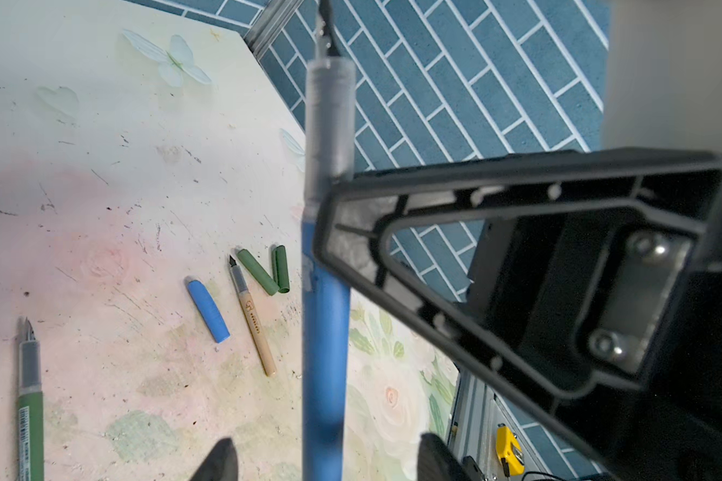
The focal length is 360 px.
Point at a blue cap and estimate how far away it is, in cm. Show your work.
Position in the image: (197, 290)
Edge pixels: (192, 279), (225, 340)
Apparent size = √((225 - 192)² + (340 - 279)²) = 69 px
Actual size ≈ 5.9 cm
Depth = focal length · actual size / apparent size = 360 · 5.9 / 69 = 30.8 cm
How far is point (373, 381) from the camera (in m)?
0.45
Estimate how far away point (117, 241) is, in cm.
30.2
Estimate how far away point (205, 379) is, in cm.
30.1
